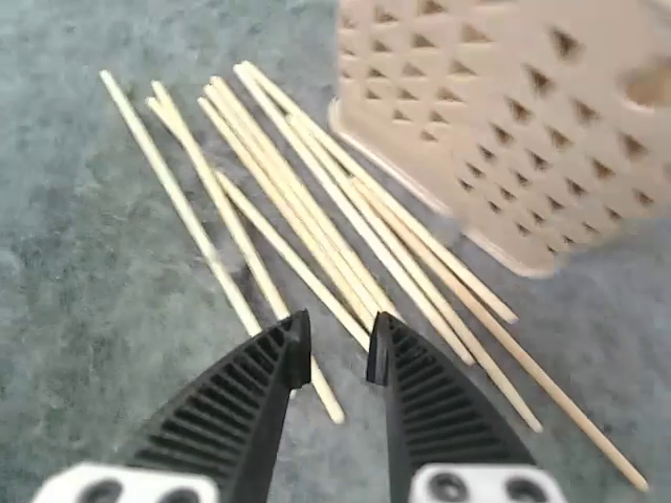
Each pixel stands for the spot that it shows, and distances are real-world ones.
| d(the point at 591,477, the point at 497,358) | 65 mm |
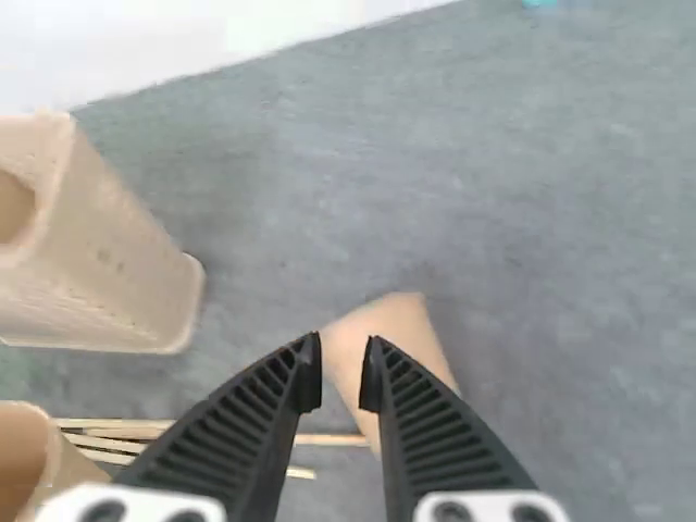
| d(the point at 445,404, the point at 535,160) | 298 mm |
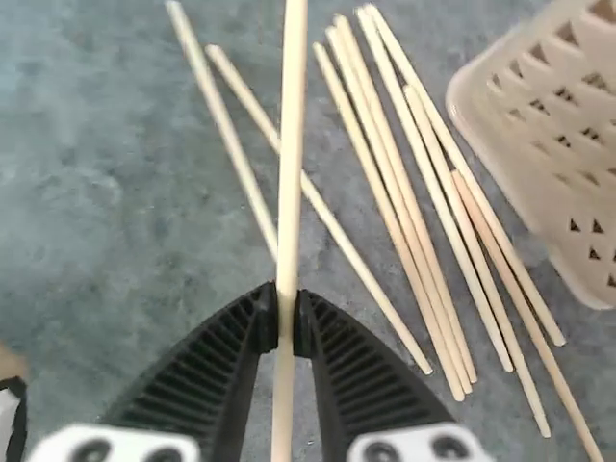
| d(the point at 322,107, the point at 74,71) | 130 mm |
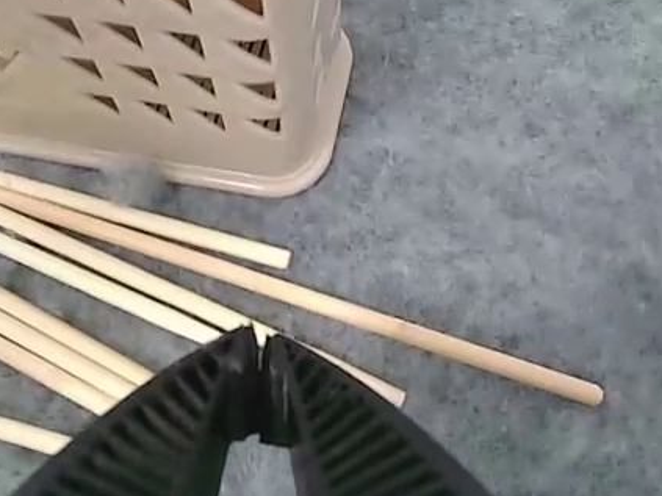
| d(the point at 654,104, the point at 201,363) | 172 mm |
